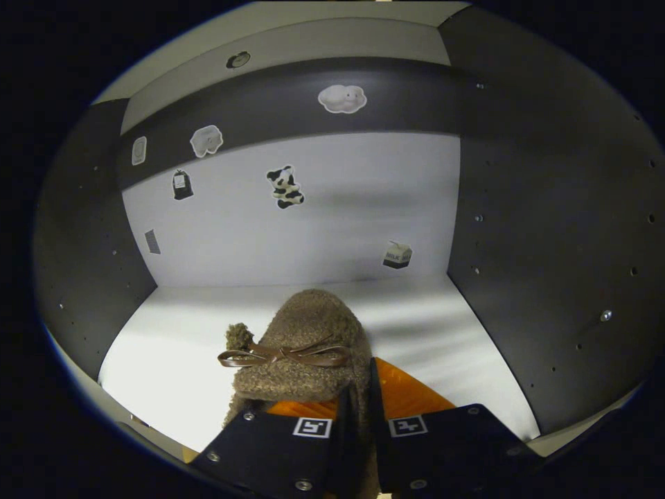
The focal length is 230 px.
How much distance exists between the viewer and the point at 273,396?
0.081 m

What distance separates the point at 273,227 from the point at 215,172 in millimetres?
101

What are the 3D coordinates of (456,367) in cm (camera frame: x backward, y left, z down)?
(-14.6, -10.7, 12.0)

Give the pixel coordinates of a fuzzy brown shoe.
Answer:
(307, 333)

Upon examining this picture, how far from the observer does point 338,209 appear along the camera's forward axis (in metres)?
0.233

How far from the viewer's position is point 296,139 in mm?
191

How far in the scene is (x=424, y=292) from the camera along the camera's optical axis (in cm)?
25.6

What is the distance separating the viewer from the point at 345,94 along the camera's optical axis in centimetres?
16.4

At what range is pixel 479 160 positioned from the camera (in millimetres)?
164

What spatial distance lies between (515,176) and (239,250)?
0.984ft

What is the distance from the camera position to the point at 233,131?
0.595 feet

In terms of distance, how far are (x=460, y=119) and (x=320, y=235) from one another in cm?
22.1

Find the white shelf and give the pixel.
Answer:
[174, 346]

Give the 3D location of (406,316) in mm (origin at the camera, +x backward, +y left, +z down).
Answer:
(-224, -81, 84)

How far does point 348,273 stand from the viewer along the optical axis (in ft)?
0.921

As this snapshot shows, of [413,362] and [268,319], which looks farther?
[268,319]

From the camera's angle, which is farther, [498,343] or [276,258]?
[276,258]

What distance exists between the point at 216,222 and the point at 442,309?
29.0 cm

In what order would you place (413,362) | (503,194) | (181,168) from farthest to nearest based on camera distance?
1. (181,168)
2. (413,362)
3. (503,194)
